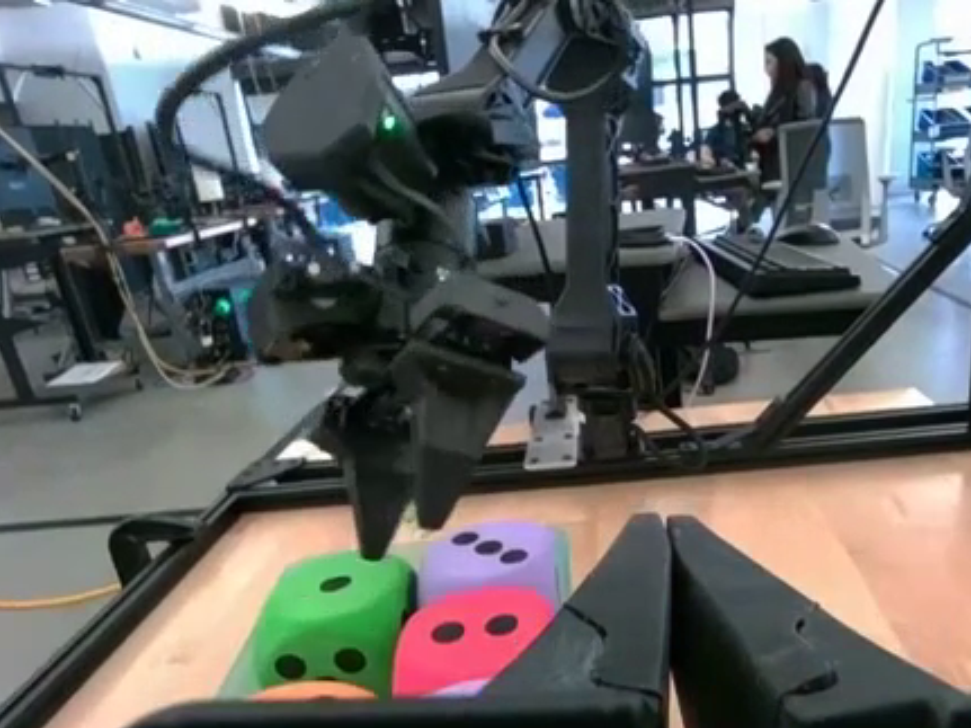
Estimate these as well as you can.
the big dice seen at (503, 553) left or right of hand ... left
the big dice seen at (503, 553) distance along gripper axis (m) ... 0.28
